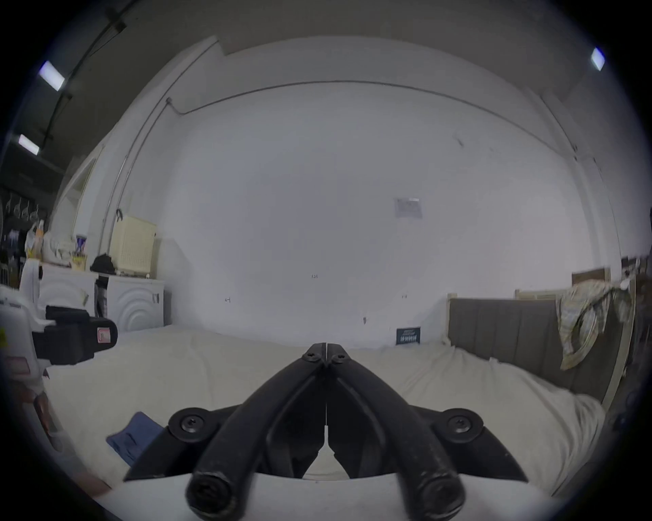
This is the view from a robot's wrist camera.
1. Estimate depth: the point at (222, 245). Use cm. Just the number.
136.4
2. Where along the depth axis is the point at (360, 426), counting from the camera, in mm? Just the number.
57
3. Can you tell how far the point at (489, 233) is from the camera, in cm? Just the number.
125.4
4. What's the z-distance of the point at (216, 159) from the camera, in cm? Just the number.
151.2
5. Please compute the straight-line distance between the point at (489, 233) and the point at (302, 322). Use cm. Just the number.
169.0
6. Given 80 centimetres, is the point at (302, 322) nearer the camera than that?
No
